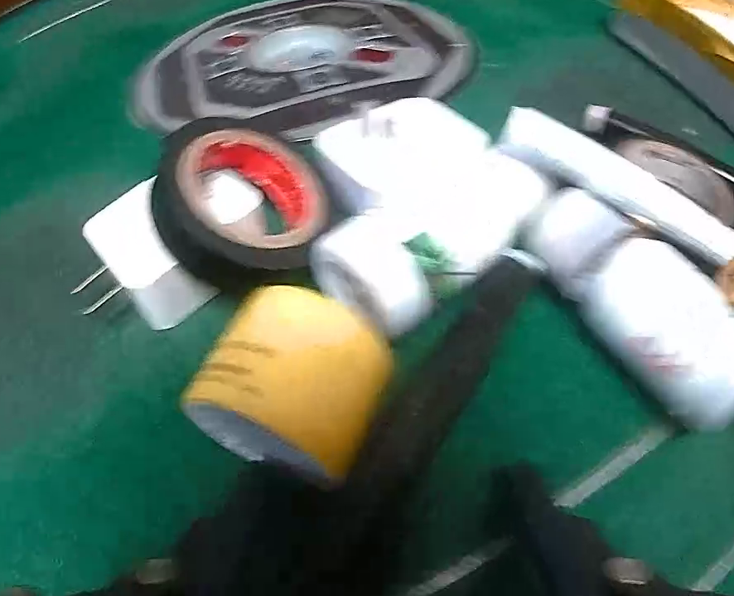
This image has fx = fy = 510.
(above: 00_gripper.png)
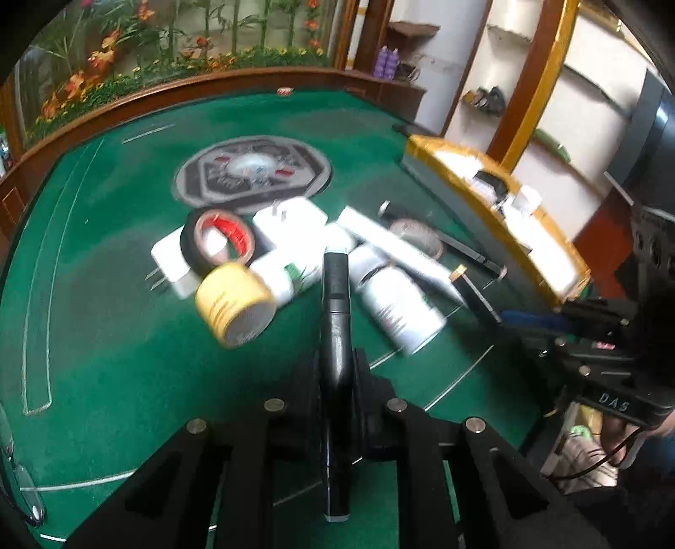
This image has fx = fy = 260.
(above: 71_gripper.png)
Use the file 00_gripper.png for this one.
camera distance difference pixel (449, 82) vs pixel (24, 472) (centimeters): 9.8
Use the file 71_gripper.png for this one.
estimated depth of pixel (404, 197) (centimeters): 25.8
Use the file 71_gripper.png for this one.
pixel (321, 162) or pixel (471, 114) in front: pixel (321, 162)
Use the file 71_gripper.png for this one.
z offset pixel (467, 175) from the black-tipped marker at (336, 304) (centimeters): 19.2
